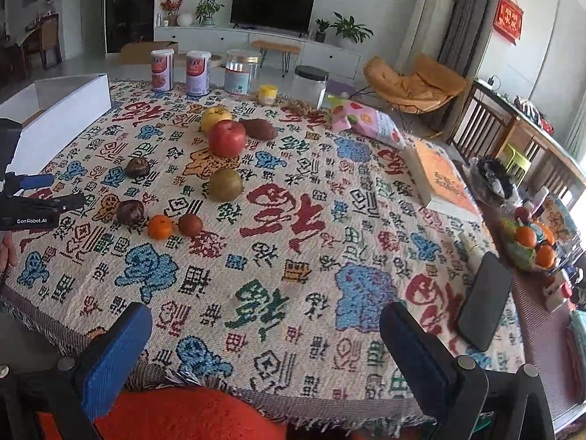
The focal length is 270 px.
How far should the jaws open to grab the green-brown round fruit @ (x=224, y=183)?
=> approximately 4.9 centimeters
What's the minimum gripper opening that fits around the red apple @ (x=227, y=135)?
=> approximately 6.5 centimeters
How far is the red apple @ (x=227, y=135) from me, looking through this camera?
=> approximately 43.2 centimeters
